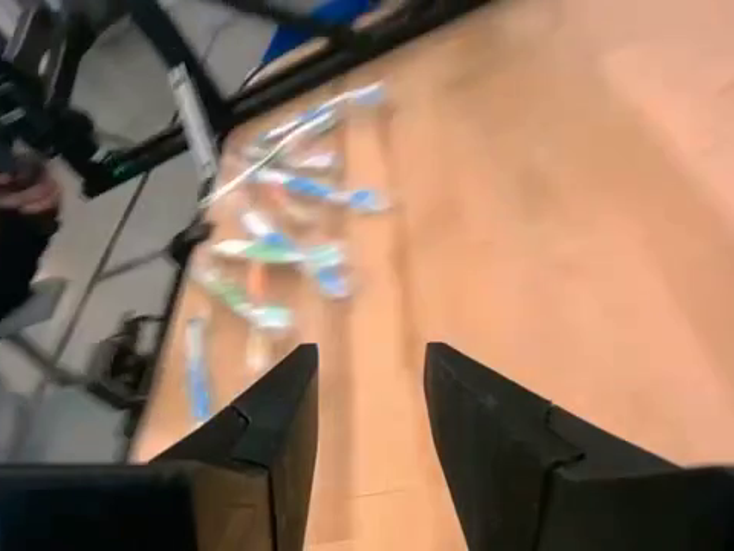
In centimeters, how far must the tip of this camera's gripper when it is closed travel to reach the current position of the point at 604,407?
19.5

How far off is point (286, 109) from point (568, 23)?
34.4cm

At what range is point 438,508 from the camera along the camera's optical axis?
257 millimetres

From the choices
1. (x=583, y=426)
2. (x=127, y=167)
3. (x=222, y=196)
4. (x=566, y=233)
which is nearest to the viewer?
(x=583, y=426)

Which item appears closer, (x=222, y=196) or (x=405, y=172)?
(x=405, y=172)

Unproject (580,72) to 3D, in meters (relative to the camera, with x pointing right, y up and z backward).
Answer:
(0.182, 0.174, -0.440)

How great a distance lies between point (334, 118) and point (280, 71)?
7.92 inches

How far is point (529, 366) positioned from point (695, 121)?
0.212 m

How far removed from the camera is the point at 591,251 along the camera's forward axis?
1.049ft

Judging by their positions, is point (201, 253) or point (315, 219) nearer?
point (315, 219)

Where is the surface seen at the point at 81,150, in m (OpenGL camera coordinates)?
(-0.437, 0.191, -0.716)

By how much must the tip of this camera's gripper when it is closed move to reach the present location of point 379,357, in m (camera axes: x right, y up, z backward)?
(0.008, -0.036, -0.224)

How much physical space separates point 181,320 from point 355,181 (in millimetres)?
213

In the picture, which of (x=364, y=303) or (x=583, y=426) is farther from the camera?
(x=364, y=303)

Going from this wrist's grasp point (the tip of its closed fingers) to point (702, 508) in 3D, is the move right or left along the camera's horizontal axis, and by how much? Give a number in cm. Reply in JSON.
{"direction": "right", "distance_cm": 2.5}

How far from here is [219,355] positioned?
40.1 centimetres

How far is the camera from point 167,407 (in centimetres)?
38.6

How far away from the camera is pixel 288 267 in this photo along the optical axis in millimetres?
438

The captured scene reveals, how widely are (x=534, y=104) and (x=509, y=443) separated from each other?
0.425 meters

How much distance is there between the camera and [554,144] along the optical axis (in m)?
0.395

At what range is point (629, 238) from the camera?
31.5 cm

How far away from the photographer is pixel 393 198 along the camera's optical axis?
1.436ft

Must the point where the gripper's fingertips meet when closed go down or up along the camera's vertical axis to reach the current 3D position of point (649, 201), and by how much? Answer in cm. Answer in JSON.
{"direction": "up", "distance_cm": 6.5}

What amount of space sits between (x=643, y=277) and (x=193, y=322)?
1.155ft

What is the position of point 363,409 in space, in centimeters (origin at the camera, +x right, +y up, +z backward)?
(-0.3, -8.5, -31.3)

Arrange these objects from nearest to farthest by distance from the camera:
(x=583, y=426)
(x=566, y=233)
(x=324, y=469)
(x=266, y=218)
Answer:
(x=583, y=426) → (x=324, y=469) → (x=566, y=233) → (x=266, y=218)

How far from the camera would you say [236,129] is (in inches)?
27.28
